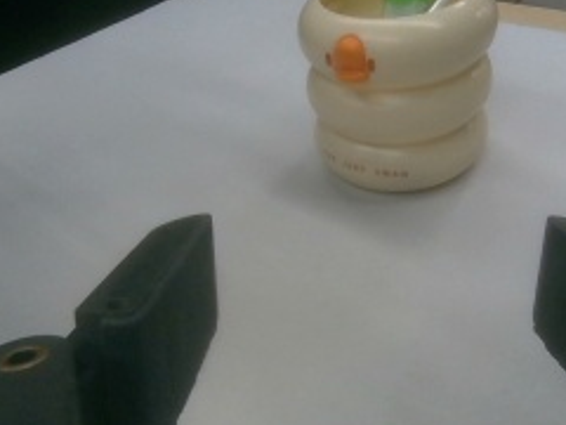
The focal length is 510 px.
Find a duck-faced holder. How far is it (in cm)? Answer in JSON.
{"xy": [402, 76], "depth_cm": 23.9}
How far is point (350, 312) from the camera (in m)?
0.235
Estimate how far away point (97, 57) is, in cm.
49.3
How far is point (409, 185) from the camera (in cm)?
27.9
